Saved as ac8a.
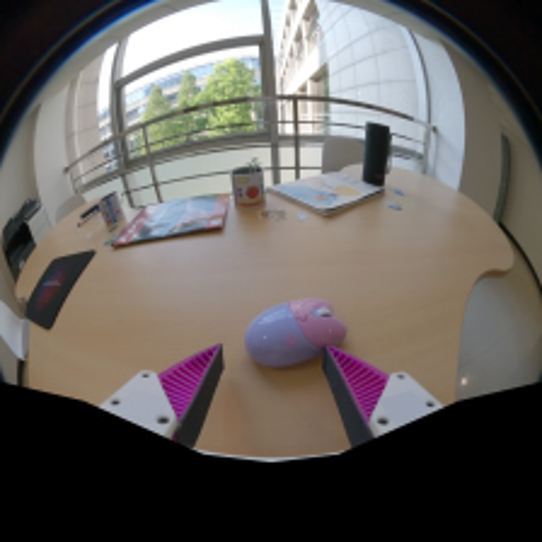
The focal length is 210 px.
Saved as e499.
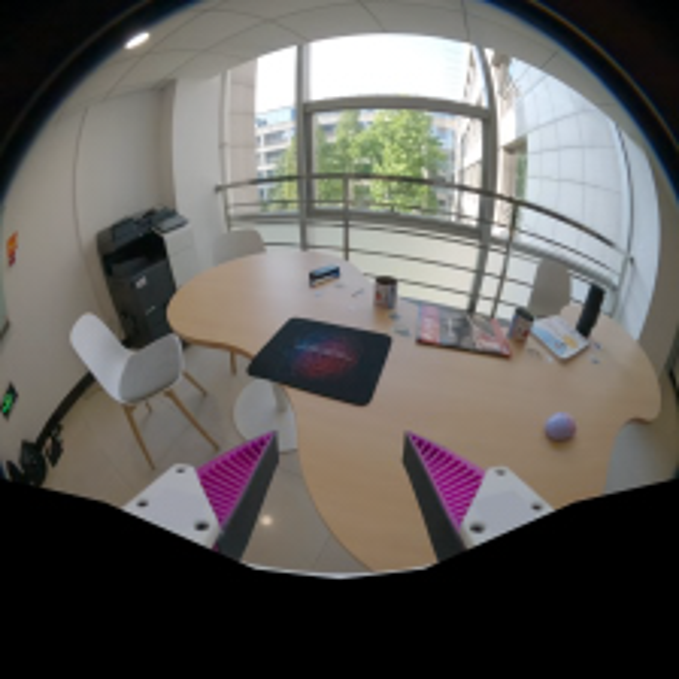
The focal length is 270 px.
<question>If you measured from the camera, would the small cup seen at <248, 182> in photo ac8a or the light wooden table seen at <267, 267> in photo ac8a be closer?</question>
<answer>The light wooden table</answer>
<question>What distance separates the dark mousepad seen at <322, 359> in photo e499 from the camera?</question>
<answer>Approximately 62.0 cm</answer>
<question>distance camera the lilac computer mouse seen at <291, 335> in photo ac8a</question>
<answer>Approximately 18.1 cm</answer>
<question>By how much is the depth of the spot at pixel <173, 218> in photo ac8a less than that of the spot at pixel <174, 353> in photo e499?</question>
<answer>65.8 cm</answer>
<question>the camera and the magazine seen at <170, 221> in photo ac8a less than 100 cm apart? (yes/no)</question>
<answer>Yes</answer>
